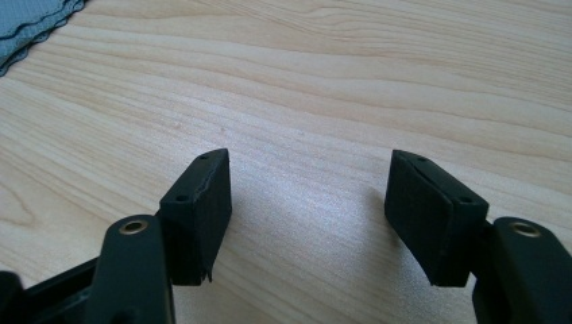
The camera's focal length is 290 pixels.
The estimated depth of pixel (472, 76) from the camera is 139 mm.
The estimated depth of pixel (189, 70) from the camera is 141 mm.
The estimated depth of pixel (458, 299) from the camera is 92 mm.
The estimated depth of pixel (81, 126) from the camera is 125 mm.
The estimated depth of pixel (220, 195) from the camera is 82 mm.
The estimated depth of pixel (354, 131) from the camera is 124 mm.
